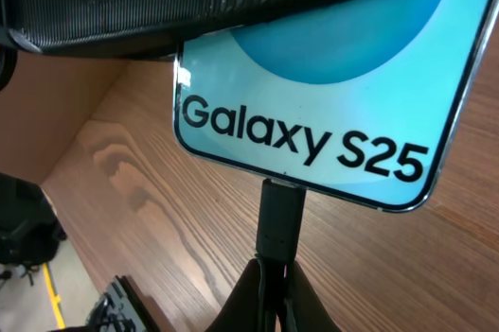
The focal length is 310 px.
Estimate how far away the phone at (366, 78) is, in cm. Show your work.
Actual size ≈ 6.0 cm
Opposite edges: (215, 35), (462, 106)
Apparent size = √((462 - 215)² + (106 - 35)²) = 257 px
Depth = focal length × actual size / apparent size = 310 × 6.0 / 257 = 7.2 cm
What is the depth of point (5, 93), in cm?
59.4
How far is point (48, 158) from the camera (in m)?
0.707
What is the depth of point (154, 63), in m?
0.693
